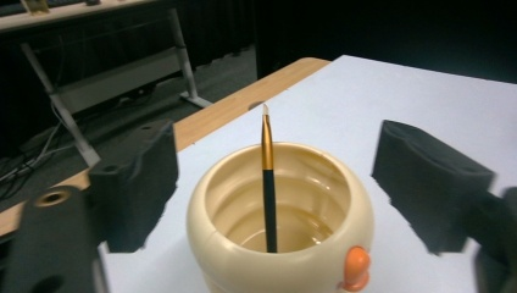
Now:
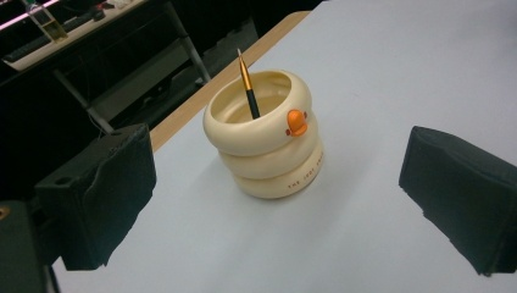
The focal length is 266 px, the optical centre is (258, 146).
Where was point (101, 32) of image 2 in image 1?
[92, 18]
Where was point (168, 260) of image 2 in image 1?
out of view
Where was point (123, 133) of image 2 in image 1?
on the gripper
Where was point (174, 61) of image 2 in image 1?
[164, 69]
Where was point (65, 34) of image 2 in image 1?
[46, 9]
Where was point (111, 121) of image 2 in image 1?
[76, 114]
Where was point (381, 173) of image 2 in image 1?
out of view
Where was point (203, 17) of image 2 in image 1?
[204, 33]
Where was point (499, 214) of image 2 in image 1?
on the gripper
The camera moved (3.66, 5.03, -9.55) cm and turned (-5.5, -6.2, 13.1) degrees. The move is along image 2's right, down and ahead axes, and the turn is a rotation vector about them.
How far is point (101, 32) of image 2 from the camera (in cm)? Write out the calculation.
Match in image 1: (92, 18)
Lens distortion: small
Without the rotation = (92, 18) rotated by (5.5, 6.2, -13.1) degrees = (97, 33)
Shift in x = 97 - 101 = -4 px, too small to triangulate
Depth ≈ 104.8 cm
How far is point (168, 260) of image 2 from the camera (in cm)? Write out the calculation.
Match in image 1: out of view, so can't triangulate
Depth ≈ 26.0 cm
